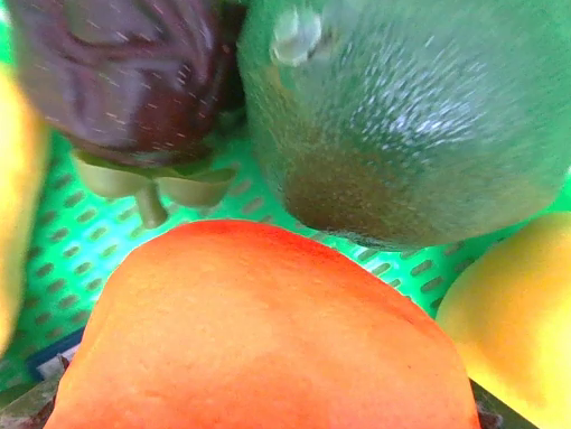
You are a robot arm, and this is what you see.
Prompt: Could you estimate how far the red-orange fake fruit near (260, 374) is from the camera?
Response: Roughly 6.3 cm from the viewpoint.

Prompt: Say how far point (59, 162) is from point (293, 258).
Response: Estimated: 9.6 cm.

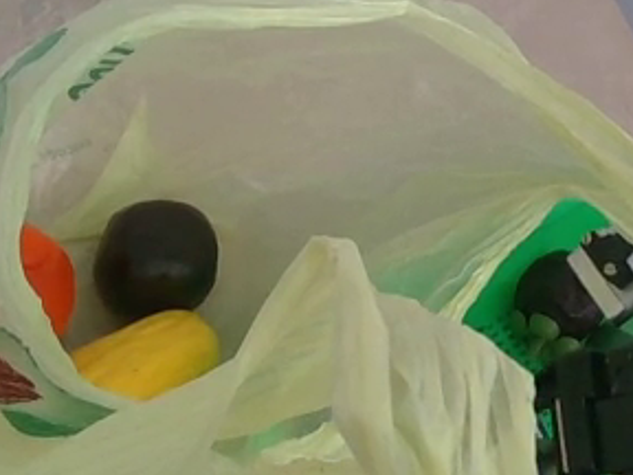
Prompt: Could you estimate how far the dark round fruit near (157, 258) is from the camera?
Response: Roughly 41.7 cm from the viewpoint.

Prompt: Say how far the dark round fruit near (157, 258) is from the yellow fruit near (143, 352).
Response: Estimated: 4.7 cm.

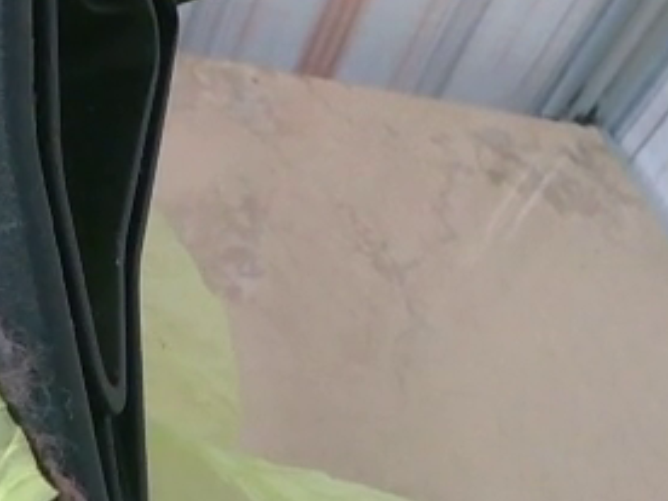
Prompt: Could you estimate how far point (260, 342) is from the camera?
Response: Roughly 51.9 cm from the viewpoint.

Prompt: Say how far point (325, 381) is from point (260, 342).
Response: Estimated: 4.1 cm.

